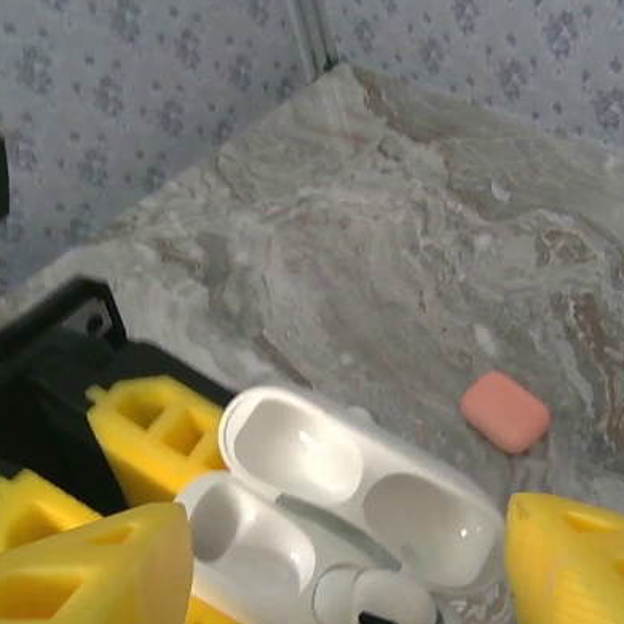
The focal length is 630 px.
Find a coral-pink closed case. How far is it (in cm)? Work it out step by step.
Pixel: (506, 412)
Edge pixels: (471, 383), (539, 442)
Size in the image = √((539 − 471)² + (442 − 383)²) = 90 px
Real size ≈ 6.1 cm
Depth = focal length × real size / size in the image = 630 × 6.1 / 90 = 42.7 cm
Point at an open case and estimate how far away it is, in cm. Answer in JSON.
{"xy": [308, 500], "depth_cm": 11.0}
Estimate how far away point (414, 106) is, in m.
0.739
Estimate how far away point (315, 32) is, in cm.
84.0
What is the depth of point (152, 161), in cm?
78.1
